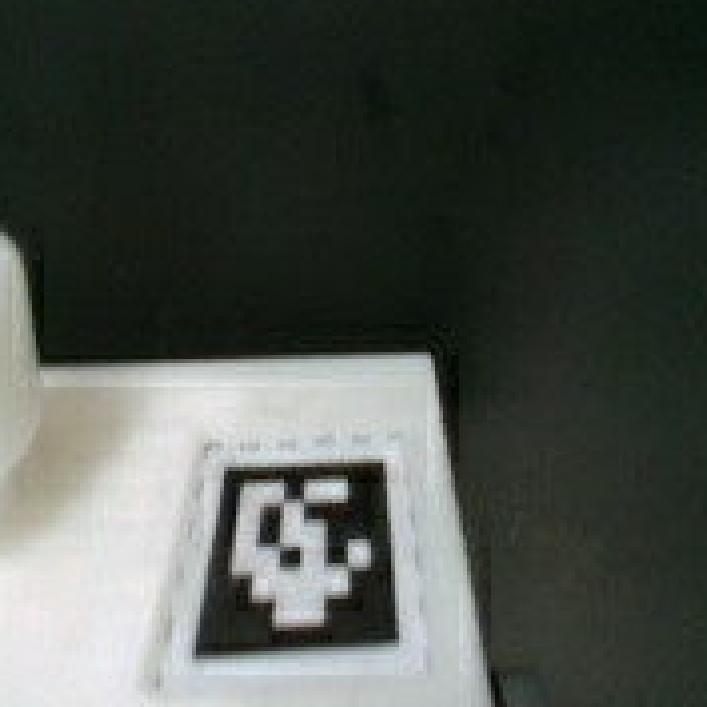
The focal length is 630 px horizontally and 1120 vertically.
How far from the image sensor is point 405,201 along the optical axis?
0.097 metres

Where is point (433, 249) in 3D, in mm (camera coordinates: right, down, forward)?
(12, -9, 98)

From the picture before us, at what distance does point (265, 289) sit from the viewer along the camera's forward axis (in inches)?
3.99

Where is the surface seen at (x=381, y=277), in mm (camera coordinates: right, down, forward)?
(4, -7, 100)

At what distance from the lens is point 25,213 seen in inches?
4.00

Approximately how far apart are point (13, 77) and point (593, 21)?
0.085m

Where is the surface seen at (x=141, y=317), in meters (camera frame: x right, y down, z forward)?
(-0.034, -0.003, 0.104)

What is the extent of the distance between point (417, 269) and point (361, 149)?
14mm

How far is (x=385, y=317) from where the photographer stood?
10.1cm

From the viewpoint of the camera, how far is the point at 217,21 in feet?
0.305

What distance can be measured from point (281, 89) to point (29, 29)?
37mm

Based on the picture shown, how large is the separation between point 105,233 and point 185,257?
1.3cm

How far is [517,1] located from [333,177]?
30 millimetres

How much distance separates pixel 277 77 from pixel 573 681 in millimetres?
79

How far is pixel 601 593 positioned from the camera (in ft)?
0.358

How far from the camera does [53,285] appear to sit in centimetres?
10.4

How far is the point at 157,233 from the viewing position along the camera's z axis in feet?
0.331

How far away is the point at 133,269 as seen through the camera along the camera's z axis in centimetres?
10.2
